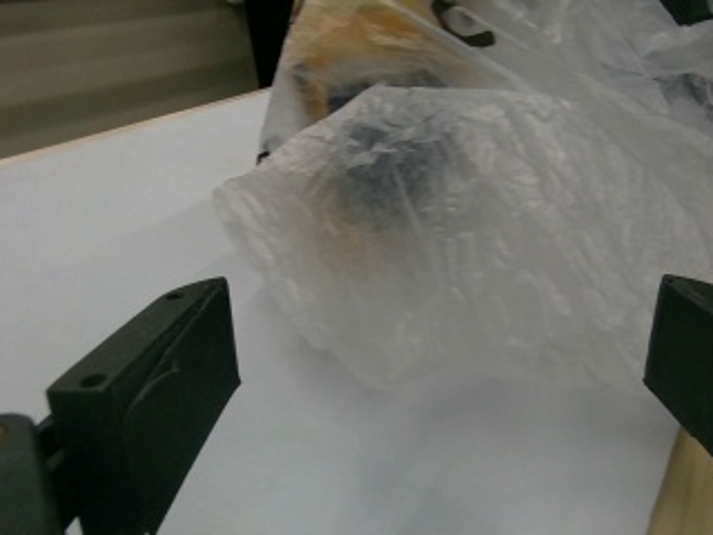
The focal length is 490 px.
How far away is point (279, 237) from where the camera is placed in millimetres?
178

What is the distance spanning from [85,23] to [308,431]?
165.9cm

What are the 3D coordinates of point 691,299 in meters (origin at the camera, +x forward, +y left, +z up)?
(0.079, -0.058, -0.006)

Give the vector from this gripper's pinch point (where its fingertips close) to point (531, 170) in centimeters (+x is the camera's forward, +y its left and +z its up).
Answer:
(3.6, -3.7, 3.8)

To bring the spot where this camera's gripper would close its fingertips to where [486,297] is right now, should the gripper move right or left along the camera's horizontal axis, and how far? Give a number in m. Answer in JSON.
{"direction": "right", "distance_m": 0.023}

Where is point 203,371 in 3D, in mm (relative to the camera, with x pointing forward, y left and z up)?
(89, 27, -19)

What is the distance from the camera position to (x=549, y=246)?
14.8 cm

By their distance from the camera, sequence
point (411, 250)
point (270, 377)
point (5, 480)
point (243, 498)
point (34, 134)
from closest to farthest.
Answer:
point (5, 480) → point (411, 250) → point (243, 498) → point (270, 377) → point (34, 134)

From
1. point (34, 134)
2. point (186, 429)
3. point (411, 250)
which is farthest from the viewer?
point (34, 134)

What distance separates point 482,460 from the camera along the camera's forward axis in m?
0.195

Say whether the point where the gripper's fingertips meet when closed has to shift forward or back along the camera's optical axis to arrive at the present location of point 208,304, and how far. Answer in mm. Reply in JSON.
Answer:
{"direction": "back", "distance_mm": 22}

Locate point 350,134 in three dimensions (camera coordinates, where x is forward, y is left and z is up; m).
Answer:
(0.164, 0.002, 0.045)

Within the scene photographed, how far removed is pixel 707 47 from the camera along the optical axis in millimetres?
282

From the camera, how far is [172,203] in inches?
14.39

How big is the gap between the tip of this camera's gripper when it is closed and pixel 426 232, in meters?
0.046

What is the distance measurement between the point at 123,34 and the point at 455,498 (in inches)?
69.31

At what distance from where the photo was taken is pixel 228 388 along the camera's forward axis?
9.9 cm

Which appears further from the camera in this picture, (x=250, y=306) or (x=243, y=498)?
(x=250, y=306)

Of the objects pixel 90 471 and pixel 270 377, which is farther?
pixel 270 377

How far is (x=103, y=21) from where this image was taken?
1492 mm

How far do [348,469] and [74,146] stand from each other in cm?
40.4

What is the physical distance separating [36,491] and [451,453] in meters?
0.170

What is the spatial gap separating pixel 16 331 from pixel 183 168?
7.69 inches

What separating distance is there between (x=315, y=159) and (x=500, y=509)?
14.6 centimetres

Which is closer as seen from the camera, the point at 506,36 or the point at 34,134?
the point at 506,36

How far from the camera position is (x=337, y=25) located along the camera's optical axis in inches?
8.13

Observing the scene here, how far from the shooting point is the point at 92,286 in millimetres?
291
